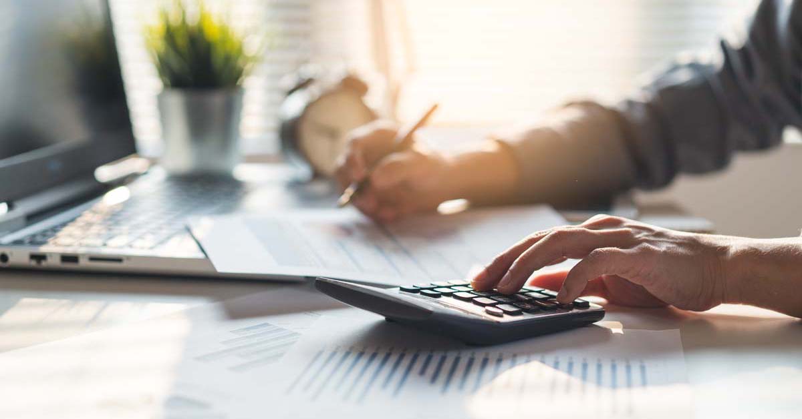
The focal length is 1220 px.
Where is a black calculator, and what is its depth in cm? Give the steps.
Location: (466, 309)
Opposite edges: (314, 285), (601, 319)
Apparent size = √((601 - 314)² + (319 - 285)²) = 289 px
Physical size ≈ 16.9 cm
Distance = focal length · physical size / apparent size = 1220 · 16.9 / 289 = 71.3 cm
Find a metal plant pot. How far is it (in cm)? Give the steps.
Location: (200, 130)
Opposite edges: (196, 173), (204, 90)
Apparent size = √((204 - 196)² + (173 - 90)²) = 83 px
Physical size ≈ 8.5 cm
Distance = focal length · physical size / apparent size = 1220 · 8.5 / 83 = 124.9 cm
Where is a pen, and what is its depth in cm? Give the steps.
Location: (397, 147)
Opposite edges: (337, 206), (436, 103)
Apparent size = √((436 - 337)² + (206 - 103)²) = 143 px
Physical size ≈ 11.8 cm
Distance = focal length · physical size / apparent size = 1220 · 11.8 / 143 = 100.7 cm
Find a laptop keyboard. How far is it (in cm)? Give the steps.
Location: (141, 216)
Opposite edges: (13, 243), (242, 189)
Apparent size = √((242 - 13)² + (243 - 189)²) = 235 px
Physical size ≈ 18.9 cm
Distance = focal length · physical size / apparent size = 1220 · 18.9 / 235 = 98.1 cm
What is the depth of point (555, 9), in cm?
158.5
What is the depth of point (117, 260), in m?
0.84
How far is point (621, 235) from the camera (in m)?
0.76
